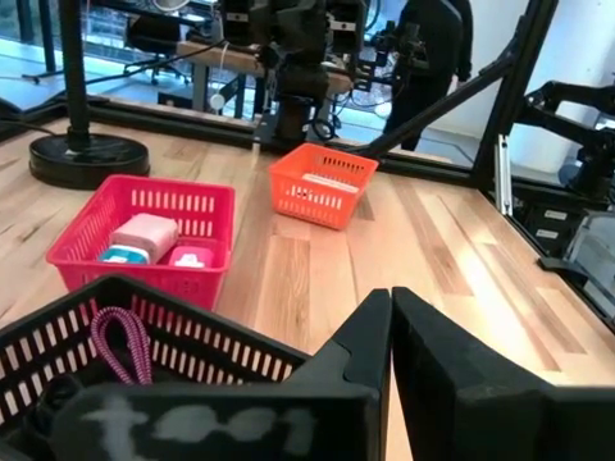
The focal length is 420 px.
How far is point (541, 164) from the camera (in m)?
3.951
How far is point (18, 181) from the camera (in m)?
0.455
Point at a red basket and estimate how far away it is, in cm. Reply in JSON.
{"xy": [309, 200], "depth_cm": 50.6}
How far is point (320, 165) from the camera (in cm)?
63.2
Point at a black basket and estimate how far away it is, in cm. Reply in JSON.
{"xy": [209, 351], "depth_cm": 25.6}
